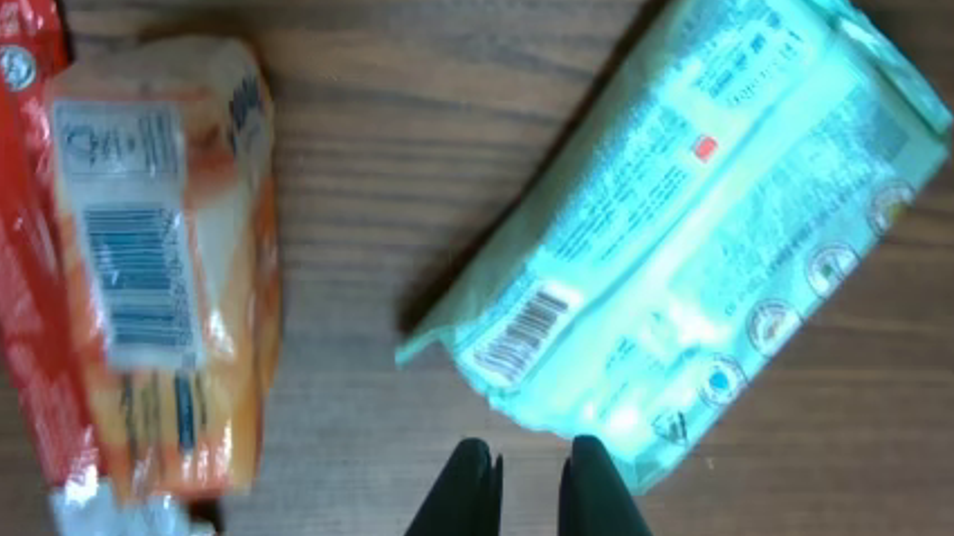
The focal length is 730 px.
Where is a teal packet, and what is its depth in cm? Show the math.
Pixel: (757, 146)
Edge pixels: (538, 429), (856, 11)
Apparent span = sqrt((856 - 538)^2 + (429 - 11)^2) = 525 px
Physical span: about 12.1 cm
Distance = focal length * physical span / apparent span = 730 * 12.1 / 525 = 16.8 cm
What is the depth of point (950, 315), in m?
0.219
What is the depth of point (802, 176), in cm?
16.1
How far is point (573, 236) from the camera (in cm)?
16.0
